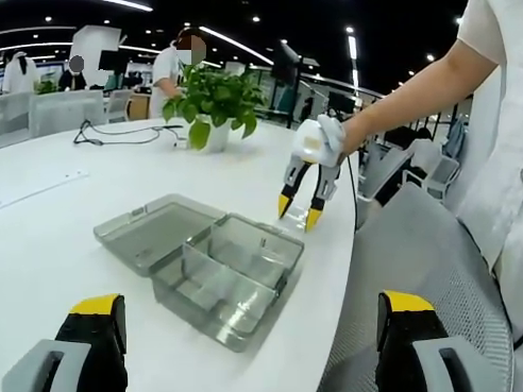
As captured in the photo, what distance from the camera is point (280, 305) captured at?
0.787 ft

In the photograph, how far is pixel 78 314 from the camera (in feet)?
0.187

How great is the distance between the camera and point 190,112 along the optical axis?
64.1 centimetres

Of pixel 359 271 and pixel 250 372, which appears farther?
pixel 359 271

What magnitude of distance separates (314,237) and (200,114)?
507 mm

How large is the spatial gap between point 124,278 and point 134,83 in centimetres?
531.8

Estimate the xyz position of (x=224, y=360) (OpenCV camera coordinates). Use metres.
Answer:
(-0.032, 0.150, 0.162)

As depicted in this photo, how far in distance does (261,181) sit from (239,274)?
0.407m

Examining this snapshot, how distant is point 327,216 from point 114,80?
391.0 cm

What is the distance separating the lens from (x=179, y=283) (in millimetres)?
231

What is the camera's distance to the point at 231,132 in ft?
3.850

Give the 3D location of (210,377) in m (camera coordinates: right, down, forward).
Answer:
(-0.041, 0.157, 0.143)

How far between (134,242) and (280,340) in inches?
7.97

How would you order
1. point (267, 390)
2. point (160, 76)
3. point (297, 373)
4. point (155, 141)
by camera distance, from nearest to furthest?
point (267, 390) < point (297, 373) < point (155, 141) < point (160, 76)

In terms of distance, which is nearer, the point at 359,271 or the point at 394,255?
the point at 394,255

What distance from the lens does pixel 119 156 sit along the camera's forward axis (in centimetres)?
55.2

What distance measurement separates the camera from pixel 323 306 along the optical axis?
24.8 cm

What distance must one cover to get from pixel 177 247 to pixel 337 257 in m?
0.252

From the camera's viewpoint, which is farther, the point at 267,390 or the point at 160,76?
the point at 160,76

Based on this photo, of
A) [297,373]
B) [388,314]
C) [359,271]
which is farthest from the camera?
[359,271]

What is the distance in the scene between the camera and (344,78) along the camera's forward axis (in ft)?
16.801

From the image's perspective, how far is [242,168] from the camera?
0.657 meters

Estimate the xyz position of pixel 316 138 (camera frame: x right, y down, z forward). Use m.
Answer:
(0.080, -0.083, 0.311)
